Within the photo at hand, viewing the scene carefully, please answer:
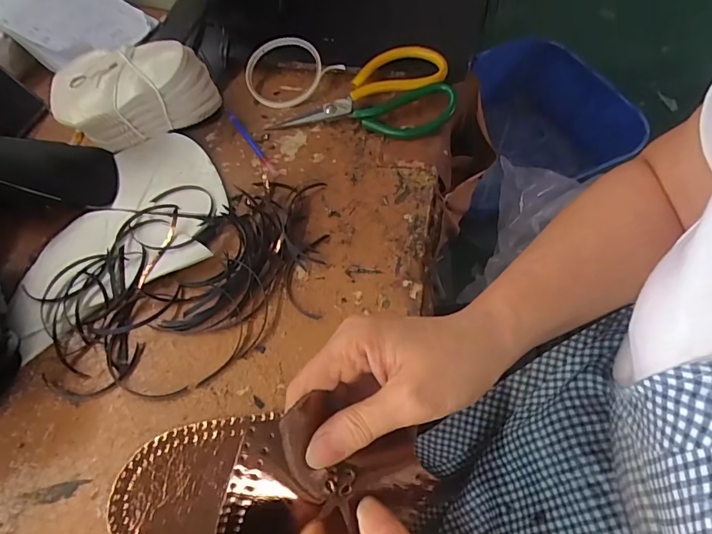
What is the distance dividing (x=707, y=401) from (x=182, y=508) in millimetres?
295

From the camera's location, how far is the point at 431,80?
455 mm

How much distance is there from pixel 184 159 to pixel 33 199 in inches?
5.27

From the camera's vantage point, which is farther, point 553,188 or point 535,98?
point 535,98

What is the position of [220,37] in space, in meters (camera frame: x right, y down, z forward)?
(-0.159, -0.270, 0.529)

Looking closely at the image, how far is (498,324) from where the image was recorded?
0.249 metres

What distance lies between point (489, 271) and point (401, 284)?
671mm

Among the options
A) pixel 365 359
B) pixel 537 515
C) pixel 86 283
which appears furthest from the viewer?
pixel 86 283

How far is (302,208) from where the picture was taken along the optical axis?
0.407 m

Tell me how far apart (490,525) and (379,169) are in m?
0.330

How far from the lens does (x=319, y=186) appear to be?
16.66 inches

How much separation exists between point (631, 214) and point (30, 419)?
44.8 centimetres

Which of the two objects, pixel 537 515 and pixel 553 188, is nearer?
pixel 537 515

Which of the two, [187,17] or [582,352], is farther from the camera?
[187,17]

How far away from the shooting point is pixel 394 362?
23.5cm

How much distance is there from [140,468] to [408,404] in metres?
0.202

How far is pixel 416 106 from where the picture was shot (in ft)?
1.500

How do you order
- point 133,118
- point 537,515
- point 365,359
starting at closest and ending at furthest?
point 365,359 < point 537,515 < point 133,118

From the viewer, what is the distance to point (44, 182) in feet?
1.357

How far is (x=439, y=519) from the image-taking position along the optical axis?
0.423m

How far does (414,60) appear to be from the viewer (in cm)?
47.2

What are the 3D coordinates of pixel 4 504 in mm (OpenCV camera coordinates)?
(-235, 159, 301)

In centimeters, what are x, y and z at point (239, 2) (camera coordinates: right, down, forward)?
(-15.0, -34.2, 58.2)
